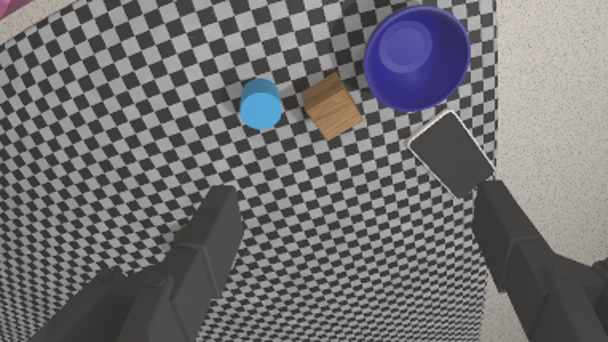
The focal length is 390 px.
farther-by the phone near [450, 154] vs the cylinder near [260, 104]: 4.0 inches
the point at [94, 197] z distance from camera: 17.9 inches
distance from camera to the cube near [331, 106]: 14.6 inches
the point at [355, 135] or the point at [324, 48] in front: the point at [324, 48]
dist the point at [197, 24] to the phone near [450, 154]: 13.3 inches
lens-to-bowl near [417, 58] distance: 15.4 inches
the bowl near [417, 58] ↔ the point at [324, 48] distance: 4.0 inches
